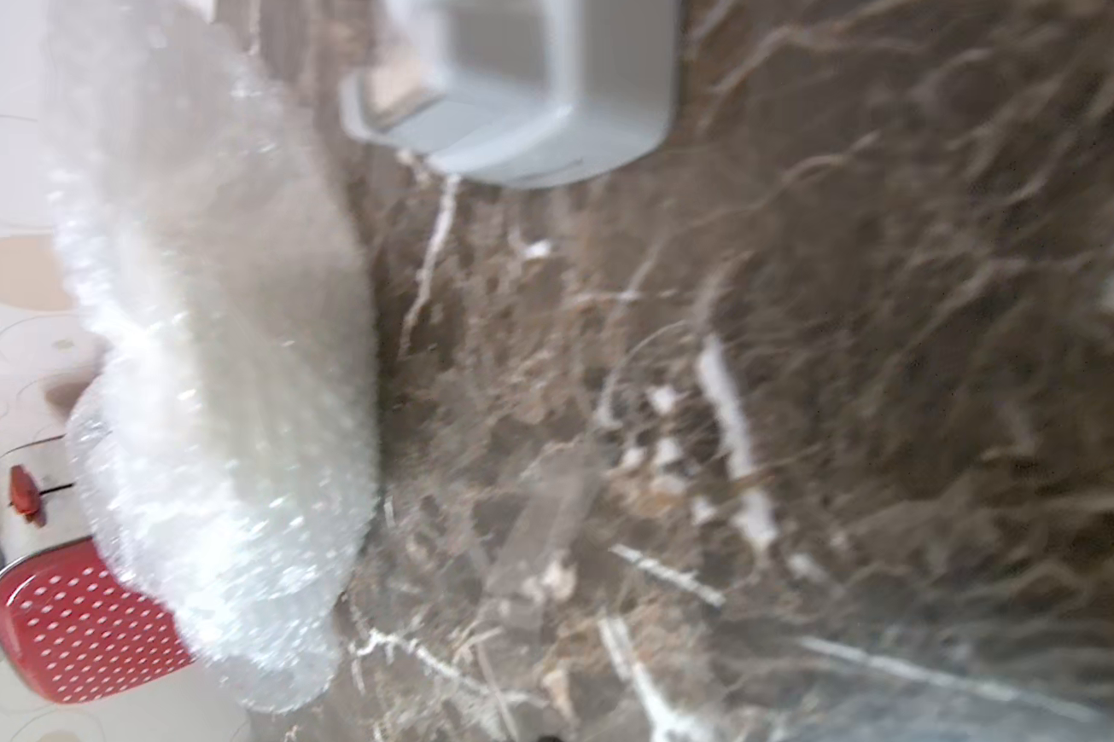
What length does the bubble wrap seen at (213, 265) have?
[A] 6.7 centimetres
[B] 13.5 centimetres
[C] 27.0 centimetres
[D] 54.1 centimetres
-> [C]
